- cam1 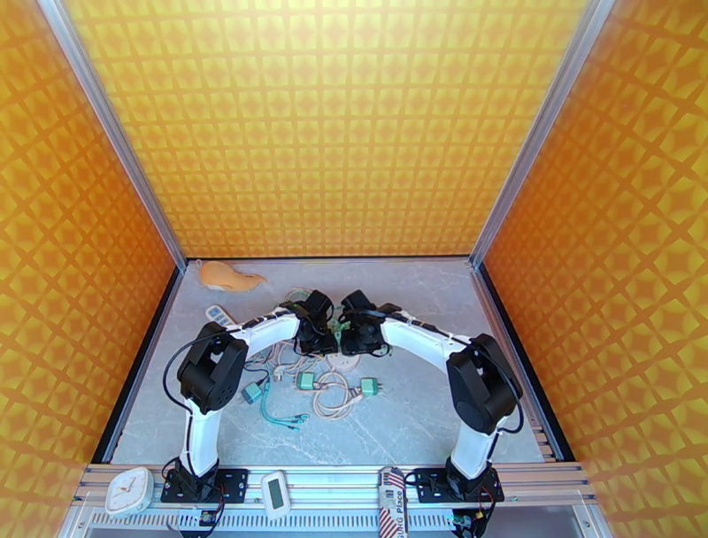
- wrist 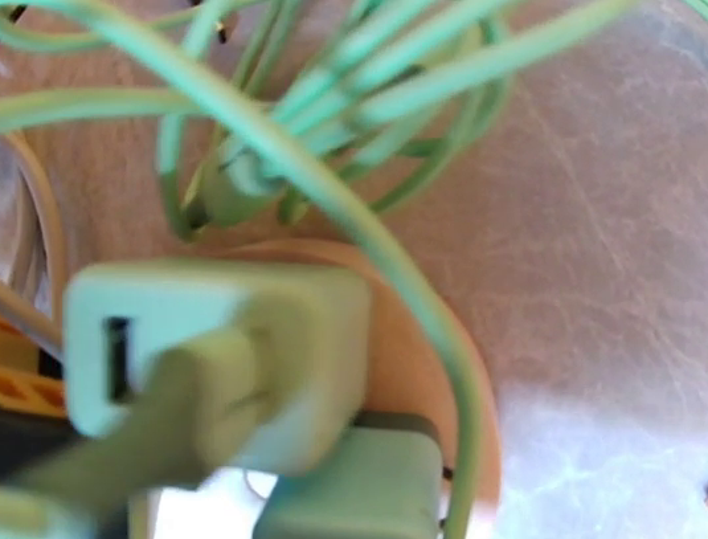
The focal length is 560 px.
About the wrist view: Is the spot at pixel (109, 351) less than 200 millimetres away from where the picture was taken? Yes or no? yes
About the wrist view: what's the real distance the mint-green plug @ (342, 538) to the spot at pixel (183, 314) 35 millimetres
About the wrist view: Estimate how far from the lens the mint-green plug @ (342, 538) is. 64 millimetres
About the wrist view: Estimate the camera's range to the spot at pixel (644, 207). 126 millimetres
